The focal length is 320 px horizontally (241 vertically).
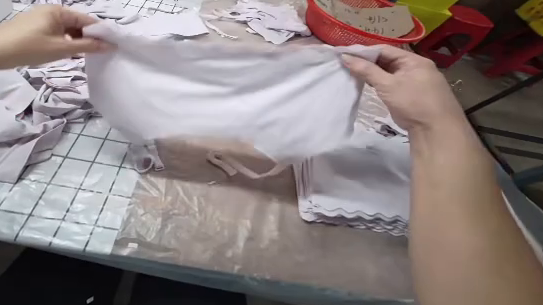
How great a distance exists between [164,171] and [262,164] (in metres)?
0.146

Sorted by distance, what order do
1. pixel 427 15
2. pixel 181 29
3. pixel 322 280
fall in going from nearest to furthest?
pixel 322 280, pixel 181 29, pixel 427 15

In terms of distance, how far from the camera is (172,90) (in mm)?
315

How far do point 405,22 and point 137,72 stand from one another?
840mm

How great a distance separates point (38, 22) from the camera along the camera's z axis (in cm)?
20.4

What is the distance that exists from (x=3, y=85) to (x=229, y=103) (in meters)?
0.307

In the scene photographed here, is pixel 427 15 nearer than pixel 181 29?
No

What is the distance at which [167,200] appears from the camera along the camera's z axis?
440 mm

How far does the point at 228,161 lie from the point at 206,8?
541mm

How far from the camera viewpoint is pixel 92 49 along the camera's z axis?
247 mm

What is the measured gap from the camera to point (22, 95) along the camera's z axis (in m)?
0.362

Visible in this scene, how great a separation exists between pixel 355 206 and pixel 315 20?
1.924 feet

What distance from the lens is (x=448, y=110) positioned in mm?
304

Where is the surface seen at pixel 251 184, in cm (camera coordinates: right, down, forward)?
(-3.3, 5.8, 50.2)

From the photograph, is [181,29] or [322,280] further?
[181,29]

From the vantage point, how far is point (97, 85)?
310 mm

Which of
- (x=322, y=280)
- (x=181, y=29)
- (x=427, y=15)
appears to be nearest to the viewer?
(x=322, y=280)

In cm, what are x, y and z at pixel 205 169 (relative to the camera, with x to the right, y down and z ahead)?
(-9.7, 3.4, 47.9)

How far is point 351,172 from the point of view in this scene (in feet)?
1.695

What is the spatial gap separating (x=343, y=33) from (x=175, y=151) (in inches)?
23.85

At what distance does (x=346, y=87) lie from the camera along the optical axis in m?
0.346

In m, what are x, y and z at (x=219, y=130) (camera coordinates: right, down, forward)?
(-0.057, -0.029, 0.351)

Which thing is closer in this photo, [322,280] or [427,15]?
[322,280]
